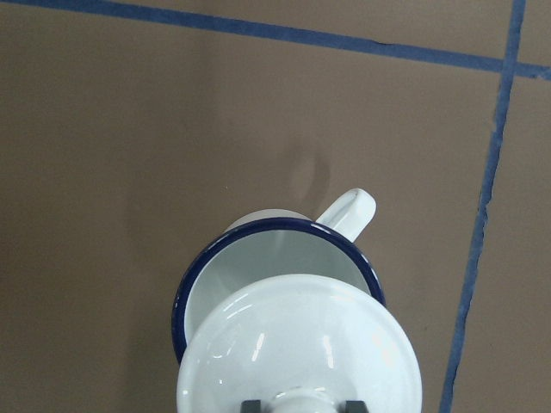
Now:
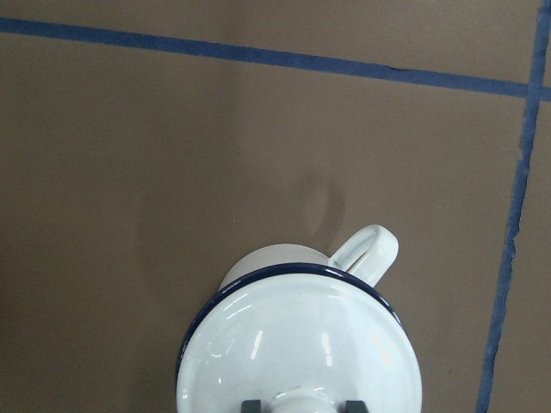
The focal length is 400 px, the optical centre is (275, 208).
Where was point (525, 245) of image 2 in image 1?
[497, 212]
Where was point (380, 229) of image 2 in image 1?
[359, 191]
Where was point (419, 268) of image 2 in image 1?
[398, 232]
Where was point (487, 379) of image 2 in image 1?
[459, 336]
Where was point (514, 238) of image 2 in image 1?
[486, 205]
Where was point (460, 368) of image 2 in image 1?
[434, 325]
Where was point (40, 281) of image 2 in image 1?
[41, 243]
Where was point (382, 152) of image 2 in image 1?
[366, 123]
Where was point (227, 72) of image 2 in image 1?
[219, 44]
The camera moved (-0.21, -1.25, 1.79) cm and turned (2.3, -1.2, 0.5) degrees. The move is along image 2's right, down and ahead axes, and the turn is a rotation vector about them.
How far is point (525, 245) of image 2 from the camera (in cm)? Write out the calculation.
Same point in image 1: (497, 212)
Lens distortion: small
Corrected for the turn = (497, 212) rotated by (-2.3, 1.2, -0.5) degrees = (508, 226)
Parallax in y = 226 - 245 = -19 px
Pixels from centre = 226 - 208 = 18 px
Depth = (focal length * move down - pixels from centre * move ahead) / parallax = (400 * (-1.25) - 18 * 1.79) / (-19) = (-500 - 32.22) / (-19) = -532.22 / (-19) = 28.0 cm
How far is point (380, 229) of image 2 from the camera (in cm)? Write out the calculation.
Same point in image 1: (359, 191)
Lens distortion: small
Corrected for the turn = (359, 191) rotated by (-2.3, 1.2, -0.5) degrees = (368, 206)
Parallax in y = 206 - 229 = -23 px
Pixels from centre = 206 - 208 = -2 px
Depth = (focal length * move down - pixels from centre * move ahead) / parallax = (400 * (-1.25) - (-2) * 1.79) / (-23) = (-500 - (-3.58)) / (-23) = -496.42 / (-23) = 21.6 cm
